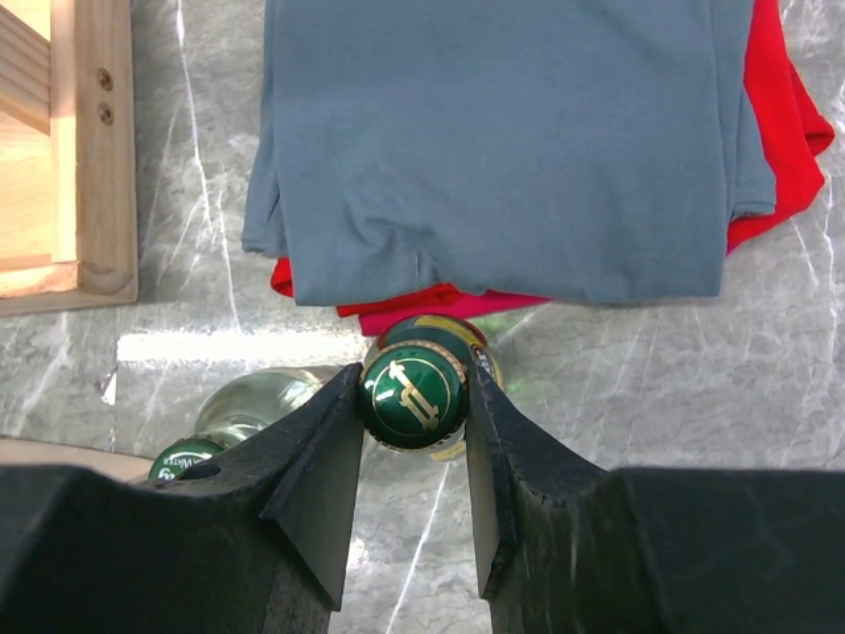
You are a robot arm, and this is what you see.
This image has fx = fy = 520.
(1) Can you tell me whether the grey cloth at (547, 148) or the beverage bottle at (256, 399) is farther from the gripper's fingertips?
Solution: The grey cloth.
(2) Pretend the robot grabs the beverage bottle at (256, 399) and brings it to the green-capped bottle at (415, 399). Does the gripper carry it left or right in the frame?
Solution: Right.
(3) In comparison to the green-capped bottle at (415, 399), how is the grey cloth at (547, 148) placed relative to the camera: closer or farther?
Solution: Farther.
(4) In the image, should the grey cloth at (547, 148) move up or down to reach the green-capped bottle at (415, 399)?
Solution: Down.
